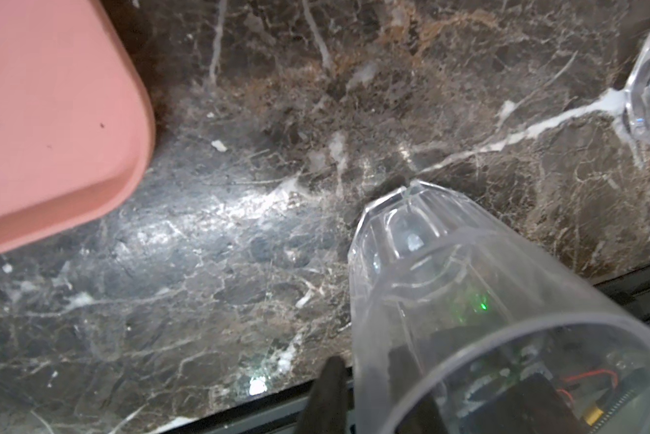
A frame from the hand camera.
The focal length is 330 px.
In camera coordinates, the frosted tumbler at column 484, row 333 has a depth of 3.1 inches.
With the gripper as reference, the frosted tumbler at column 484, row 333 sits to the right.
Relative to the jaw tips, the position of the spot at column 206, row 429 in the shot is lower.
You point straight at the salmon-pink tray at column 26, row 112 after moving 4.4 inches left and 2.3 inches up.
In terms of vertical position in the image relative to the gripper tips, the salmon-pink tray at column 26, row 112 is further up.
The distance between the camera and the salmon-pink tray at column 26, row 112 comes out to 4.2 inches.
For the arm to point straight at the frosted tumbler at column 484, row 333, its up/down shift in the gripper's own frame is 0.9 inches up.
